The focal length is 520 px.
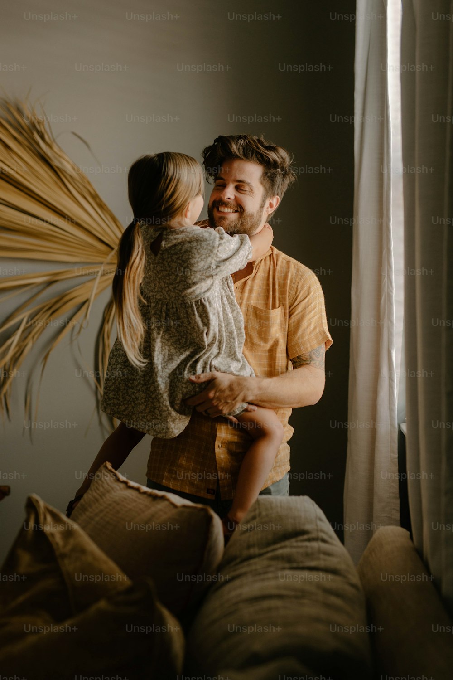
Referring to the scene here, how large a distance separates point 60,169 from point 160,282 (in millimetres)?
1232

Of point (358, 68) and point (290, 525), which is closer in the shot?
point (290, 525)

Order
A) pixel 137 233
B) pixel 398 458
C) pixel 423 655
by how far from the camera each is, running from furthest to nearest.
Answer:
pixel 398 458, pixel 137 233, pixel 423 655

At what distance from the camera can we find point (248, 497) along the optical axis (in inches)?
55.1

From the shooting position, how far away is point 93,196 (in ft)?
7.86

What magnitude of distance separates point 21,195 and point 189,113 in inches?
34.0

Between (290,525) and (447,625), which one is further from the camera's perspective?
(290,525)

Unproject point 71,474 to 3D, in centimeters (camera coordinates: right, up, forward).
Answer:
(-73, -64, 247)

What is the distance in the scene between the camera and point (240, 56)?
2463 mm

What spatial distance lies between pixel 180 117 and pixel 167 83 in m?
0.16

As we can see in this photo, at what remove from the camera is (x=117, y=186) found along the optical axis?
7.98 feet

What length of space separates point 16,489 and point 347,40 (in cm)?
256

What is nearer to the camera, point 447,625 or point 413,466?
point 447,625

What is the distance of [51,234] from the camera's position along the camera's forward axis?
2.36 meters

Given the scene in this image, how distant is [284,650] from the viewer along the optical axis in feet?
2.43

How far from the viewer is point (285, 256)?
171cm

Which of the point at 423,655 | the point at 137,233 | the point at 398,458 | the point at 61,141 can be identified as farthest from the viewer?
the point at 61,141

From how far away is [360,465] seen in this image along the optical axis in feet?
6.62

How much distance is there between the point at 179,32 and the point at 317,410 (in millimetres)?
1898

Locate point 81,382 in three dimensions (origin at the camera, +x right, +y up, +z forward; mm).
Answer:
(-677, -198, 2451)

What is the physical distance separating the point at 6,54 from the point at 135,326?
1.61 m

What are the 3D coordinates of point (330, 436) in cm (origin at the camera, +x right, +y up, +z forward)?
(52, -48, 262)

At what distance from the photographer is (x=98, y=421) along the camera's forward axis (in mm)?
2488
